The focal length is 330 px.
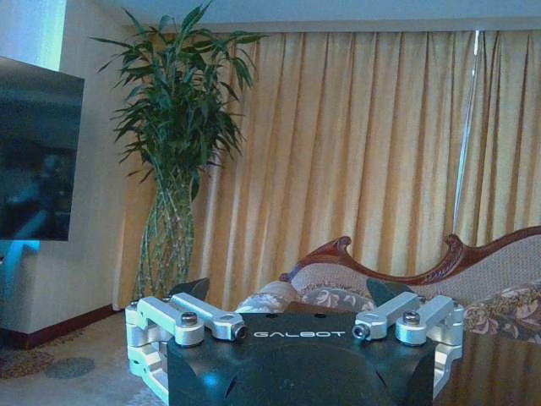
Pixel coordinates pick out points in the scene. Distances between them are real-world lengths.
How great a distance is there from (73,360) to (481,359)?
2154mm

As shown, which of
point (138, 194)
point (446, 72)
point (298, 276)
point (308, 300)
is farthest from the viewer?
point (138, 194)

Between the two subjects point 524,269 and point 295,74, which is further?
point 295,74

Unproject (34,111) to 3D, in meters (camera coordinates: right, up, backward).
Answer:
(-1.272, 0.515, -1.753)

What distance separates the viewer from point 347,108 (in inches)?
94.21

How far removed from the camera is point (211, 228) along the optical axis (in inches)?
100.71

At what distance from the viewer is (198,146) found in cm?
188.6

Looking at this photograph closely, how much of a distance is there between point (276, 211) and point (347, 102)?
3.097ft

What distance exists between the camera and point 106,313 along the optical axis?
2.604m

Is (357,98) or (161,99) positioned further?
(357,98)

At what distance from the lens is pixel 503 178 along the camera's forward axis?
218.3cm

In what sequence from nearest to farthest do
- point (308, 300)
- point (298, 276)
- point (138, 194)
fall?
point (308, 300) < point (298, 276) < point (138, 194)

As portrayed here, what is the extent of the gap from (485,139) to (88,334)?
3002 millimetres

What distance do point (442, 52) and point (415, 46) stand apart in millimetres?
184

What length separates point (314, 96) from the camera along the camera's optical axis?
2.445 meters

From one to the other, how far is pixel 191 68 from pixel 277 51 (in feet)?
2.715

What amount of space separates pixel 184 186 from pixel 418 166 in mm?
1554

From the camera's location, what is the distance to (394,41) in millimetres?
2336

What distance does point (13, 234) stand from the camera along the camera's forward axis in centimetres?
172.1

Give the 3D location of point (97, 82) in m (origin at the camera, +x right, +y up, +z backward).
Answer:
(-1.235, 0.884, -2.322)

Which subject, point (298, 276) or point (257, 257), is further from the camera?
point (257, 257)

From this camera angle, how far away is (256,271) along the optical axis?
2523 mm

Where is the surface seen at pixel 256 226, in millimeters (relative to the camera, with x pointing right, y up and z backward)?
(-123, -140, -2521)
